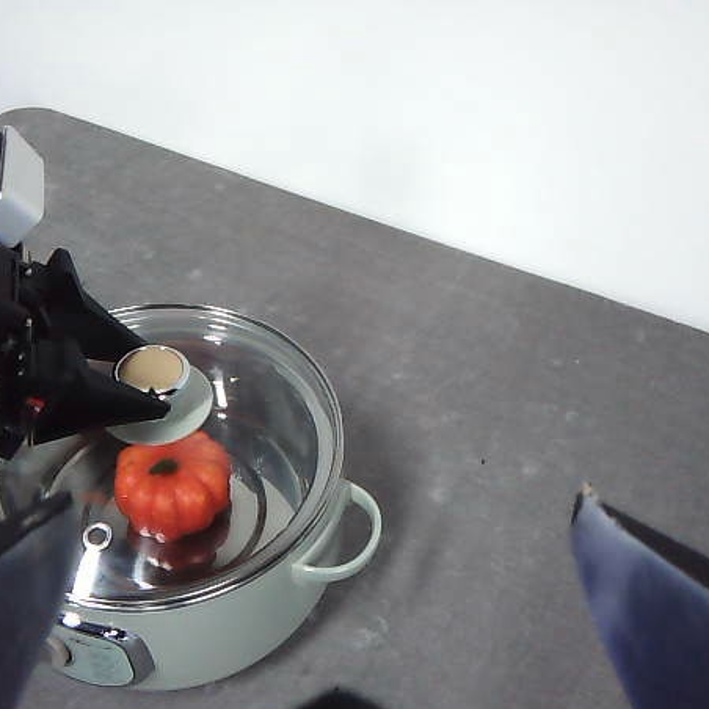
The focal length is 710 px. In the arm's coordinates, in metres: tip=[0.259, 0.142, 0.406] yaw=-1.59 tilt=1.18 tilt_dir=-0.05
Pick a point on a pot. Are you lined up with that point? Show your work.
Pot: pixel (220, 629)
Where the gripper would land if it went straight down: below the image
Error right in the image ≈ -0.032 m
Error up in the image ≈ 0.119 m
Image right, in the arm's axes = (cos(yaw), sin(yaw)) = (cos(-1.59), sin(-1.59)) = (-0.019, -1.000)
Image up, in the arm's axes = (-sin(yaw), cos(yaw)) = (1.000, -0.019)
Move = error right × image right + error up × image up = -0.032 × (-0.019, -1.000) + 0.119 × (1.000, -0.019) = (0.120, 0.030) m
Target = tip + move = (0.259, 0.142) + (0.120, 0.030) = (0.379, 0.172) m
Length of the move = √(0.120² + 0.030²) = 0.124 m
Lined up (within 0.02 m)? 0.124 ≥ 0.02, so no
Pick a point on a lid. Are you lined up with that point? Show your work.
Lid: pixel (269, 407)
Where the gripper would land if it went straight down: below the image
Error right in the image ≈ -0.017 m
Error up in the image ≈ 0.297 m
Image right, in the arm's axes = (cos(yaw), sin(yaw)) = (cos(-1.59), sin(-1.59)) = (-0.019, -1.000)
Image up, in the arm's axes = (-sin(yaw), cos(yaw)) = (1.000, -0.019)
Move = error right × image right + error up × image up = -0.017 × (-0.019, -1.000) + 0.297 × (1.000, -0.019) = (0.297, 0.011) m
Target = tip + move = (0.259, 0.142) + (0.297, 0.011) = (0.556, 0.153) m
Length of the move = √(0.297² + 0.011²) = 0.297 m
Lined up (within 0.02 m)? 0.297 ≥ 0.02, so no
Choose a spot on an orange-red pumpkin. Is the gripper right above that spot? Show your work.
Orange-red pumpkin: pixel (171, 483)
Where the gripper would land if it went straight down: below the image
Error right in the image ≈ -0.076 m
Error up in the image ≈ 0.212 m
Image right, in the arm's axes = (cos(yaw), sin(yaw)) = (cos(-1.59), sin(-1.59)) = (-0.019, -1.000)
Image up, in the arm's axes = (-sin(yaw), cos(yaw)) = (1.000, -0.019)
Move = error right × image right + error up × image up = -0.076 × (-0.019, -1.000) + 0.212 × (1.000, -0.019) = (0.213, 0.072) m
Target = tip + move = (0.259, 0.142) + (0.213, 0.072) = (0.472, 0.214) m
Length of the move = √(0.213² + 0.072²) = 0.225 m
Lined up (within 0.02 m)? 0.225 ≥ 0.02, so no
